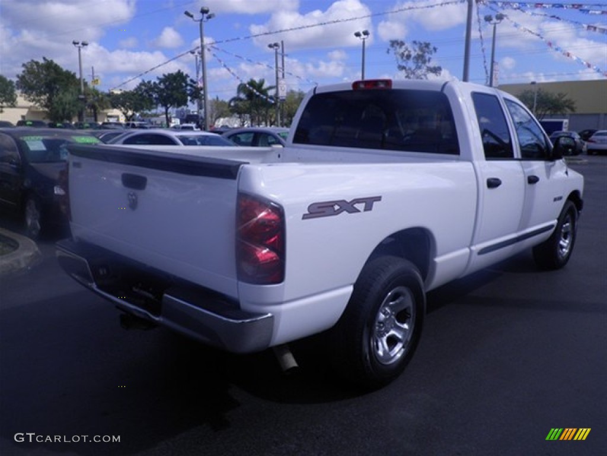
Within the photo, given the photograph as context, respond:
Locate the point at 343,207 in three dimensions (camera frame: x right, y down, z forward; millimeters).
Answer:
(222, -114, 3084)

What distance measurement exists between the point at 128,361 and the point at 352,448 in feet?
6.19

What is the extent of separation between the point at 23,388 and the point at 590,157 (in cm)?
3757

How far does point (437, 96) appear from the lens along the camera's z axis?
454 centimetres

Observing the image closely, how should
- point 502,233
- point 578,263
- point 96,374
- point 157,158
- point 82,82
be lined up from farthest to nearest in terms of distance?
1. point 82,82
2. point 578,263
3. point 502,233
4. point 96,374
5. point 157,158

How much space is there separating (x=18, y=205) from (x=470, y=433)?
7346 mm

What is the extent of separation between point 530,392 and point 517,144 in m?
2.35

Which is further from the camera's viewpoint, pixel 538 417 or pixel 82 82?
pixel 82 82

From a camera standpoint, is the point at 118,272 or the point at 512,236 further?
the point at 512,236

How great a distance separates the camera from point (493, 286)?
610 cm

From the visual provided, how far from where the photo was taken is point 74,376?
152 inches

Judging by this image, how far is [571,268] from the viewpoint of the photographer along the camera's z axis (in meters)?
6.89

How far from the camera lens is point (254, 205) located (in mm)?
2746

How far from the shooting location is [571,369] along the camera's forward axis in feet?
13.3

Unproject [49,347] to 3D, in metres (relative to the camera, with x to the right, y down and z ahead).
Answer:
(-1.99, 0.94, 4.35)

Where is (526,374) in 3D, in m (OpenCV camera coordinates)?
(1.58, 1.04, 3.94)

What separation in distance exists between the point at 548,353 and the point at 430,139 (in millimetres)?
1921

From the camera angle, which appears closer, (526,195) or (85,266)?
(85,266)

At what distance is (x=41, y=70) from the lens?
170ft

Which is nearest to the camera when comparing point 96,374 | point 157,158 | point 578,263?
point 157,158

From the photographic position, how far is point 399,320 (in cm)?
384

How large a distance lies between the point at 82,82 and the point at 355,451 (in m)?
46.1

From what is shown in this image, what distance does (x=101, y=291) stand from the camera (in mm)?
3621
